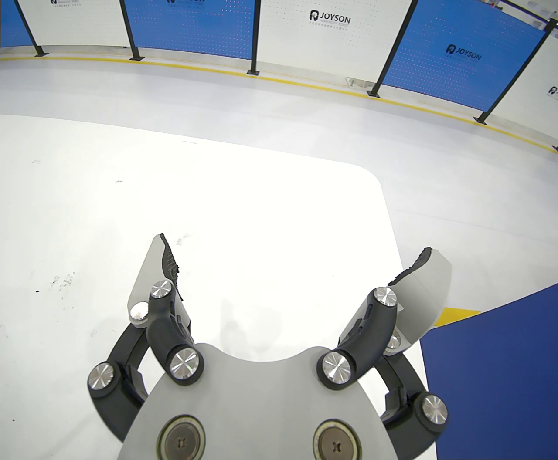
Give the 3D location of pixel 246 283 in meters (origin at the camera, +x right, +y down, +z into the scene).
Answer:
(-0.028, 0.073, 0.249)

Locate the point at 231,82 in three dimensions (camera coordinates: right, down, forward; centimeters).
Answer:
(-37.8, -136.5, 203.9)

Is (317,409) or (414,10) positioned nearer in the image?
(317,409)

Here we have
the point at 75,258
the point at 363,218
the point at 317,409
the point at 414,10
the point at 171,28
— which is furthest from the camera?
the point at 171,28

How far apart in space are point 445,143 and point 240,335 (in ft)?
8.273

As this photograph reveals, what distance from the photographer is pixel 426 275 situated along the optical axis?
0.260ft

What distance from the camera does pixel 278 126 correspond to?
166.1cm

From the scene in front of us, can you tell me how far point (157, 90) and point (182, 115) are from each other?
19.10 inches

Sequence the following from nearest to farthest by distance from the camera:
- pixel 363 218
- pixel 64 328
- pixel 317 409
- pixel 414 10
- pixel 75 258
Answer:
pixel 317 409, pixel 64 328, pixel 75 258, pixel 363 218, pixel 414 10

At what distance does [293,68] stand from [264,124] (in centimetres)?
102.5

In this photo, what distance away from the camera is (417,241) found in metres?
1.173

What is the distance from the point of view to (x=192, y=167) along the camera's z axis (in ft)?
1.200

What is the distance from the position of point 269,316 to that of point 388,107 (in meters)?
2.636

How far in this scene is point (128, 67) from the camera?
2.039 m

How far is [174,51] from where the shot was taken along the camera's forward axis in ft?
6.938

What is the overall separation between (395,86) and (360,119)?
2.623 ft

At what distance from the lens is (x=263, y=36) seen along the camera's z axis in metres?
1.969

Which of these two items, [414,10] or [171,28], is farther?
[171,28]

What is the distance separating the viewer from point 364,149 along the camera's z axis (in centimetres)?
162.6

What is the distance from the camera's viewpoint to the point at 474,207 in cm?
140.6

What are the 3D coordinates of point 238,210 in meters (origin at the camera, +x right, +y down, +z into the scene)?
(-0.048, -0.016, 0.317)

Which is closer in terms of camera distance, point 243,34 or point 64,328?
point 64,328

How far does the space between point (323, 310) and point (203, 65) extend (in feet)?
8.991
